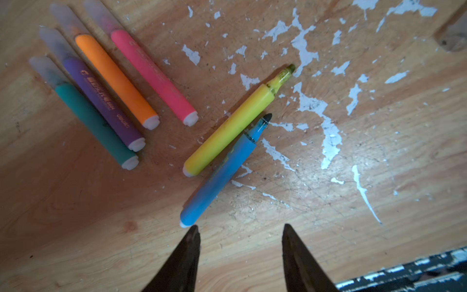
[request] A tool is carried from the pen cap at [68, 20] straight over to the yellow pen at [261, 97]. Does it head left or right in the picture?
[reply] Right.
[request] To help someone find the blue pen at [244, 147], should I tell them to look left of the pink pen at [138, 58] in the image?
[reply] No.
[request] Splitting the image down the middle, would the right piece hold more or less of the pen cap at [68, 20] than the left piece?
[reply] Less.
[request] Someone sees this photo reflected in a mirror. Which half, left or right, should they look at to find the pink pen at [138, 58]?
[reply] Right.
[request] If fog creeps into the image from the bottom edge, which of the blue pen at [244, 147] or the pink pen at [138, 58] is swallowed first?
[reply] The blue pen.
